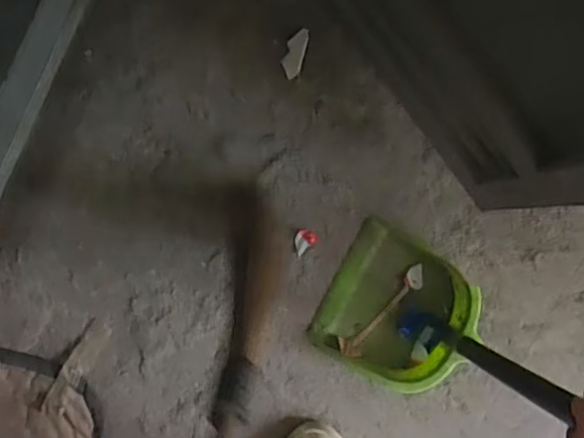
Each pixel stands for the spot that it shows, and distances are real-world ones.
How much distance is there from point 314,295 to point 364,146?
0.260 m

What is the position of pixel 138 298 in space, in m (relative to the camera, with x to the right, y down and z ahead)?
(-0.249, 0.129, 1.001)

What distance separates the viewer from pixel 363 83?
1022 mm

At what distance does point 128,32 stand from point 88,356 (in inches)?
20.81

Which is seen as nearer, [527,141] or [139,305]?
[527,141]

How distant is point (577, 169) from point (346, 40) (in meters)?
0.489

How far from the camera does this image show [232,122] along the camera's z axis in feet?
3.348

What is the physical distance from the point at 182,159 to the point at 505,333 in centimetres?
60.1

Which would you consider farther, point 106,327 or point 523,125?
point 106,327

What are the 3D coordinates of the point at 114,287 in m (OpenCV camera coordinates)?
(-0.289, 0.112, 1.004)

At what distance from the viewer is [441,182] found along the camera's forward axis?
104.4 cm

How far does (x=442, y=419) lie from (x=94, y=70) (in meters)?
0.806

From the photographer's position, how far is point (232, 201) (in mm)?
1016

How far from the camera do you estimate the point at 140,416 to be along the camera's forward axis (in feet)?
3.318

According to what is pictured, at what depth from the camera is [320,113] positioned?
1.038 meters

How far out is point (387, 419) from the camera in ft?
3.393

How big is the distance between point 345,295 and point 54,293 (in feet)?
1.562

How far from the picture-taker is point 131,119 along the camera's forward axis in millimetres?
1016

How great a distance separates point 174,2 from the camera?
0.984 metres

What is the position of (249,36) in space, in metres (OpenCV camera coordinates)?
(-0.070, -0.298, 1.015)

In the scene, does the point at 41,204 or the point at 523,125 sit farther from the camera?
the point at 41,204
